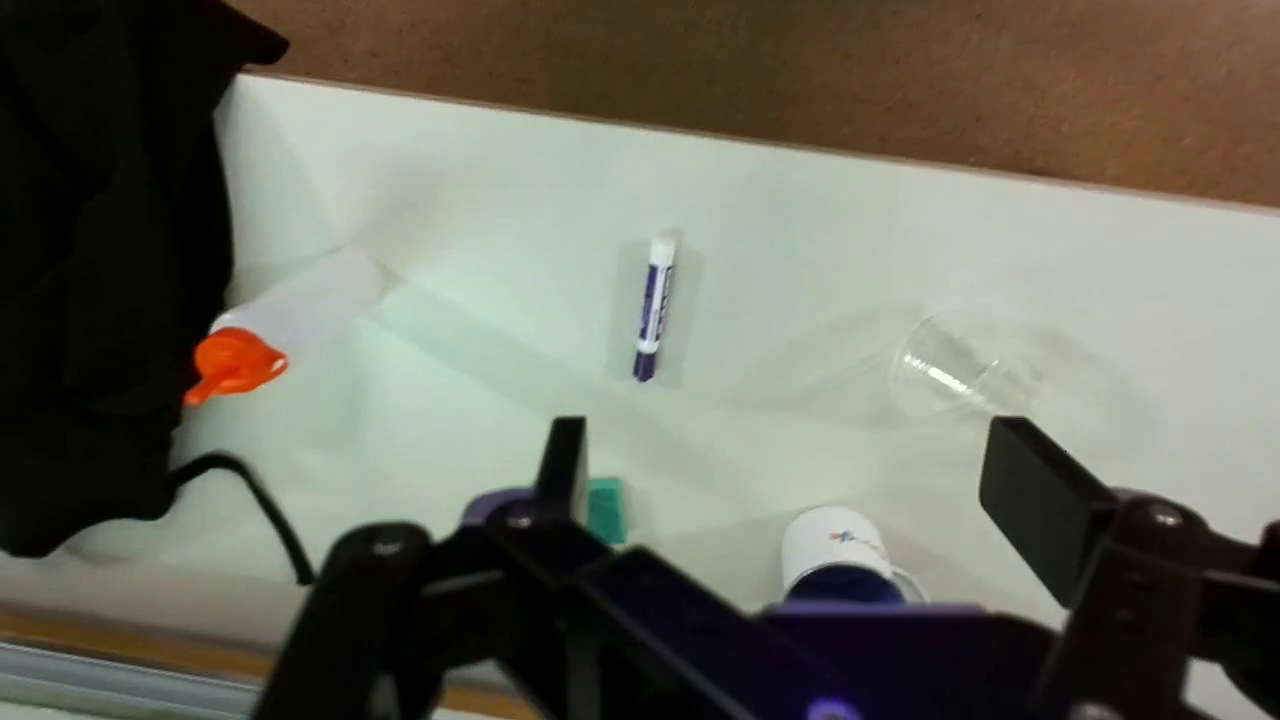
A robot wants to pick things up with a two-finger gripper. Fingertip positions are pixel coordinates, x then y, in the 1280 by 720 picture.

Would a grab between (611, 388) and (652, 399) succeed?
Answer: No

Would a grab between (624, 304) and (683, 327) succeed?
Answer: Yes

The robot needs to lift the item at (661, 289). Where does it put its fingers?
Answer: [[631, 307], [677, 315]]

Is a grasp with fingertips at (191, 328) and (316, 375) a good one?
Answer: Yes

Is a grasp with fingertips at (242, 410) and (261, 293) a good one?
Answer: Yes

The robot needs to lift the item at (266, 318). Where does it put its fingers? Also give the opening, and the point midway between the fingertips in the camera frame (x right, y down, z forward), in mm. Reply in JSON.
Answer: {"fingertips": [[206, 303], [284, 392]], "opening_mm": 71, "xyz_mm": [-254, -9, 466]}

